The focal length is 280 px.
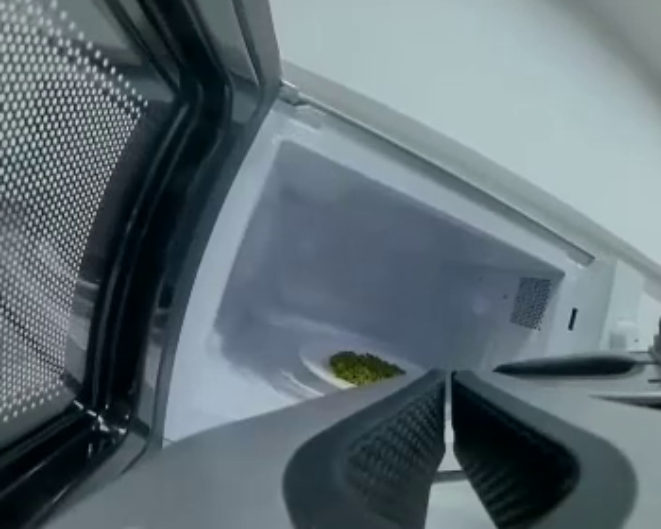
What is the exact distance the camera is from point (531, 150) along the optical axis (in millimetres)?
906

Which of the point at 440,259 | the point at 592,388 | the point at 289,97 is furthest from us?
the point at 440,259

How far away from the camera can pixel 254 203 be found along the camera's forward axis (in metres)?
0.191

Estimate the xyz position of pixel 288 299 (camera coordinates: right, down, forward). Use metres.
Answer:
(-0.064, 0.052, 0.450)

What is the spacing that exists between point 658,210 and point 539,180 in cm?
106.2

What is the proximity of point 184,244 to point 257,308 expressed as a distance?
0.311 meters

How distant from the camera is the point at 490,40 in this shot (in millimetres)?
891

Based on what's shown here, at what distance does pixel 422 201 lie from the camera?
19.4 centimetres

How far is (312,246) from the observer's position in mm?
447

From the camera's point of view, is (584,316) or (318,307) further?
(318,307)

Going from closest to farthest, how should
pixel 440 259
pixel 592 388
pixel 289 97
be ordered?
pixel 592 388, pixel 289 97, pixel 440 259

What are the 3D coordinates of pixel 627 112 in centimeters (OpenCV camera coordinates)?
(166.4, -91.0, 90.9)

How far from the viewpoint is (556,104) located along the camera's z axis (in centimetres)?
90.2

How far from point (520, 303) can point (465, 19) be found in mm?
1321

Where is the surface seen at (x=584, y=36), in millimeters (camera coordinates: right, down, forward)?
(1354, -1364, 896)

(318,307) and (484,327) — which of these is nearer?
(484,327)

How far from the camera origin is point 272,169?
19.3cm

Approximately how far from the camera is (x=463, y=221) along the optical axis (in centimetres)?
19.9

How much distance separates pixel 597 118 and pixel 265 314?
5.586ft

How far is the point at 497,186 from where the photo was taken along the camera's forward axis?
104.2 cm

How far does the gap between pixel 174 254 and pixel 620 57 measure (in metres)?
2.401

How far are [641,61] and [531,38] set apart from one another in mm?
1261

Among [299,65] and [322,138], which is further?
[299,65]
